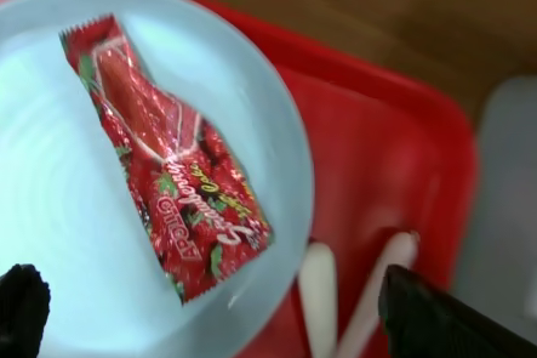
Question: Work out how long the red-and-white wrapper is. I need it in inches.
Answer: about 5.3 inches

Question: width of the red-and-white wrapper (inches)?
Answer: about 1.8 inches

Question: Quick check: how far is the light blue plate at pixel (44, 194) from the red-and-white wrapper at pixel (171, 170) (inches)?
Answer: about 2.4 inches

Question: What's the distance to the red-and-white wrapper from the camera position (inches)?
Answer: about 7.2 inches

